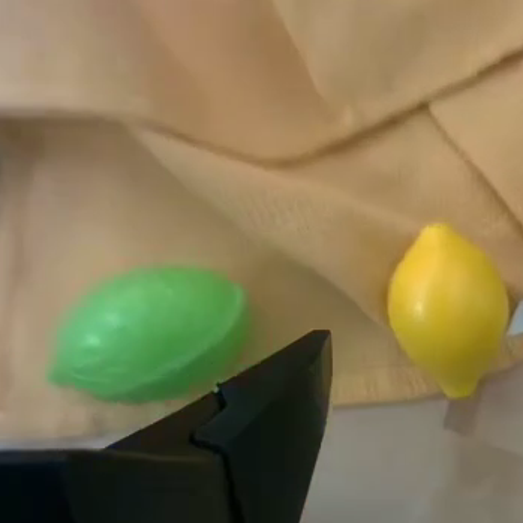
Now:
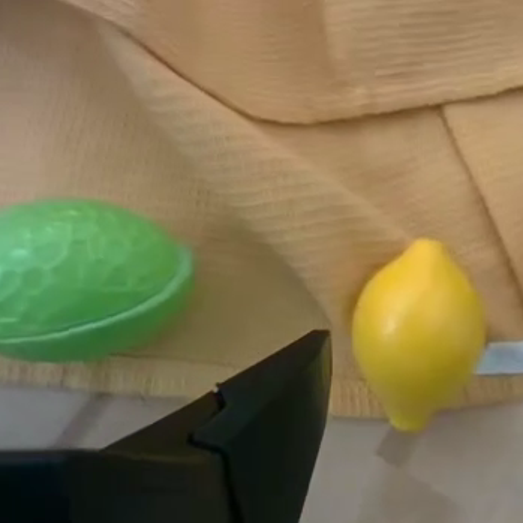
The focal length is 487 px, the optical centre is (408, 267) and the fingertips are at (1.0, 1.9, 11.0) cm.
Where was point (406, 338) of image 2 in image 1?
[436, 318]
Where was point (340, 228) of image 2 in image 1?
[359, 236]
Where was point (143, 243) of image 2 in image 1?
[202, 288]
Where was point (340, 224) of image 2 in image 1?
[357, 232]
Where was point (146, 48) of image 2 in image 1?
[165, 131]
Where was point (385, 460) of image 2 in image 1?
[454, 431]
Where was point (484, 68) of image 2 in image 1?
[454, 60]
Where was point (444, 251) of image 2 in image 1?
[450, 231]
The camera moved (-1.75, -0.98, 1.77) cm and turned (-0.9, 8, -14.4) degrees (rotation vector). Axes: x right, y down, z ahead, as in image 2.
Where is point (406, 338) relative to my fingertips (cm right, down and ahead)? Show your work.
Match in image 1: (436, 318)
Lens distortion: small
Without the rotation = (436, 318) rotated by (0.9, -8, 14.4) degrees = (356, 307)
Disparity in x = 356 - 406 = -50 px
Pixels from centre = 356 - 408 = -52 px
Depth = (focal length · move right - pixels from centre · move ahead) / disparity = (487 · (-1.75) - (-52) · 1.77) / (-50) = (-852.25 - (-92.04)) / (-50) = -760.21 / (-50) = 15.2 cm
Right of the camera = (x - centre x) · depth / focal length = (406 - 408) · 15.2 / 487 = -0.1 cm
Down from the camera = (y - centre y) · depth / focal length = (338 - 267) · 15.2 / 487 = 2.2 cm
From the fingertips = (right, down, depth) - fingertips = (-0.1, 2.2, 15.2) - (1.0, 1.9, 11.0) = (-1.1, 0.3, 4.2) cm
Between the fingers? no
